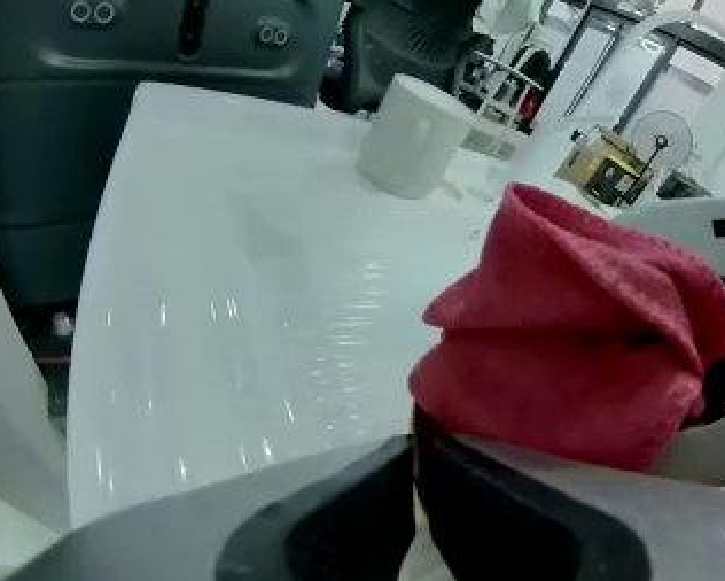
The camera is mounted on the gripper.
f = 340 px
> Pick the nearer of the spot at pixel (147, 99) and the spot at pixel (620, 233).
the spot at pixel (620, 233)
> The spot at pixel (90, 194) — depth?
39.3 cm
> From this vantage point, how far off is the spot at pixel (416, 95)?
25.9 cm
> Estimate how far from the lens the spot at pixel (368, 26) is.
69.1 cm
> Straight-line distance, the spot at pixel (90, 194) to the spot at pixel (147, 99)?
23.9 cm
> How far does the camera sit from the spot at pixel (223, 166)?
23.1 cm
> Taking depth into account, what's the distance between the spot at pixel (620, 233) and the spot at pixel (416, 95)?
23.0 cm
